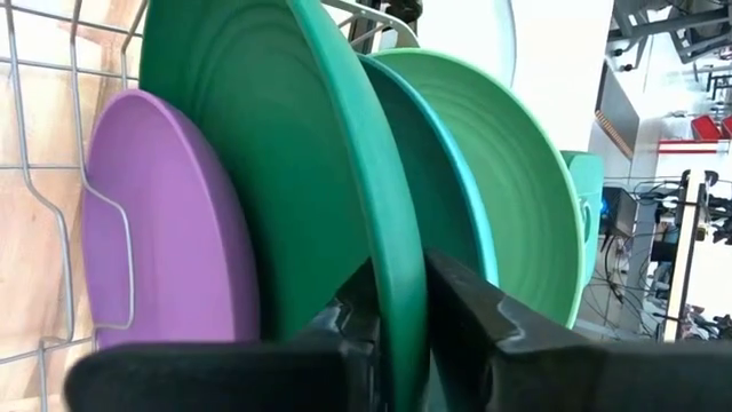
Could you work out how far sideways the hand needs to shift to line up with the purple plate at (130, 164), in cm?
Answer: Left by 14.1cm
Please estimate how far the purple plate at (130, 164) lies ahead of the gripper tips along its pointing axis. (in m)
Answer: 0.103m
